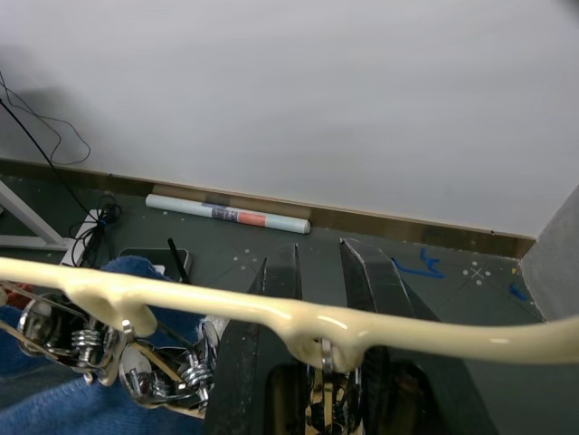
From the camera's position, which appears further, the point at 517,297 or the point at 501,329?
the point at 517,297

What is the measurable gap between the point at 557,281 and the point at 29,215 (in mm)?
1448

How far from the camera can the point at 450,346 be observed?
0.210 feet

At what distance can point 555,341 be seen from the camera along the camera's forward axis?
0.064 m

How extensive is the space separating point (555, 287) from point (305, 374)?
1.057 metres

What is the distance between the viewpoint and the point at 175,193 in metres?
1.248

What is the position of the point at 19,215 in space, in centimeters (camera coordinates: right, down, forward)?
(-79.0, -0.4, 101.6)

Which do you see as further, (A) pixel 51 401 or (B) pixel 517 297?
(B) pixel 517 297

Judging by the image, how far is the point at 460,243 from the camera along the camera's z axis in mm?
1059

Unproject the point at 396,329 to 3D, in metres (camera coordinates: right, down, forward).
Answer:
(0.019, 0.020, 0.064)

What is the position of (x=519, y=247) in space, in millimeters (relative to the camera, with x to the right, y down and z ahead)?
(653, 89, 1001)

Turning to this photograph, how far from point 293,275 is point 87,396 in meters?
0.074

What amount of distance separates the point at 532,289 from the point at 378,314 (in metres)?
1.130

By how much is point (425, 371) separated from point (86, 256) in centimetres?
126.1

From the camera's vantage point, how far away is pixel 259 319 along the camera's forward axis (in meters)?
0.064

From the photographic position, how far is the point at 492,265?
102.5 centimetres

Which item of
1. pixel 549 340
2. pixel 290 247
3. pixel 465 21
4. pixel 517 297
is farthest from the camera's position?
pixel 517 297

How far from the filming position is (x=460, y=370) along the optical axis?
63mm

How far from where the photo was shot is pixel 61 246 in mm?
1132

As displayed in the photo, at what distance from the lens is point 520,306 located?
950 millimetres

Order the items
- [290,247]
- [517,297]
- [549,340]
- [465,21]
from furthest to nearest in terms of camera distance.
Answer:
[517,297] → [465,21] → [290,247] → [549,340]

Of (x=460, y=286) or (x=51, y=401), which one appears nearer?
(x=51, y=401)

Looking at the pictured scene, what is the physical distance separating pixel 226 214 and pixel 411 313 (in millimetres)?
1160
